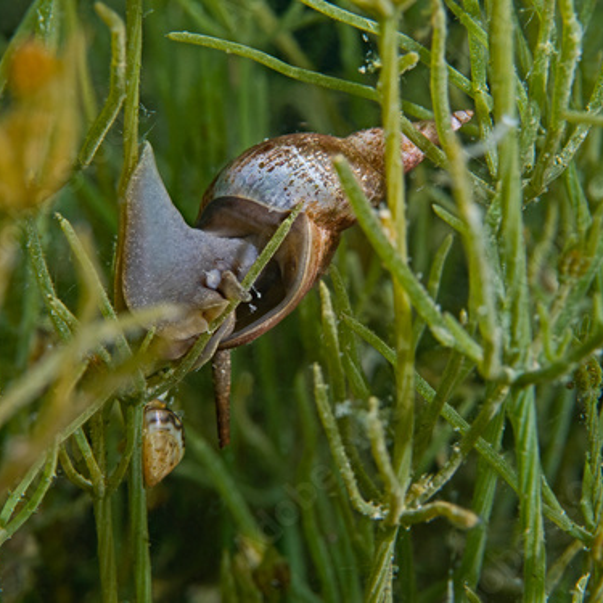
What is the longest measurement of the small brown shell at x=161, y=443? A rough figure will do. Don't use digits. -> one centimetre
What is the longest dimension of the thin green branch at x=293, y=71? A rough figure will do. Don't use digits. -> four centimetres
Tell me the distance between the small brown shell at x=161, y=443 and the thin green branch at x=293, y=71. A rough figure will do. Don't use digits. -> five centimetres
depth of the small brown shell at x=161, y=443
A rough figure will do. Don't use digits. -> seventeen centimetres
